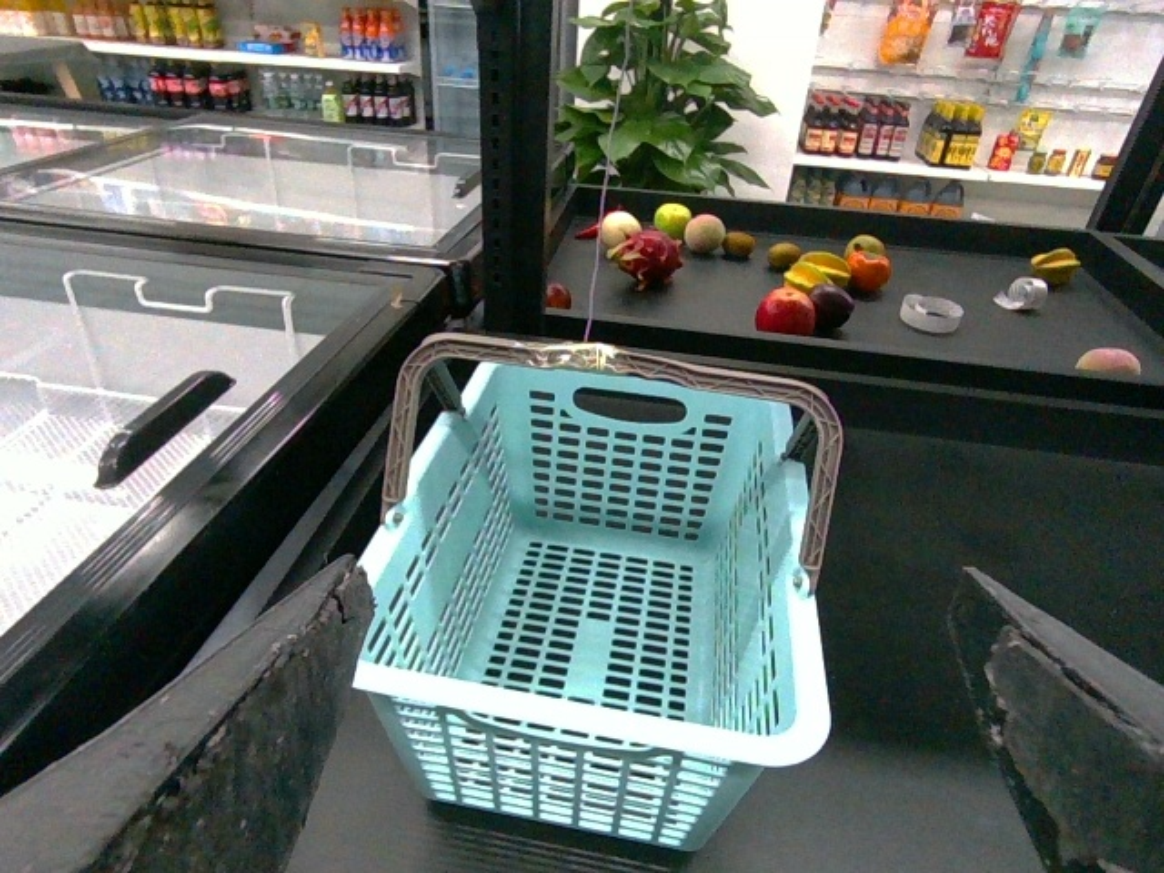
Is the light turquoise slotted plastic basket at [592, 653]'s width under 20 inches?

yep

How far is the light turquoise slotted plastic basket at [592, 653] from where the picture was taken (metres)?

0.650 metres

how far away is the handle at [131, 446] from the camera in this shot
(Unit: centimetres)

57.4 centimetres

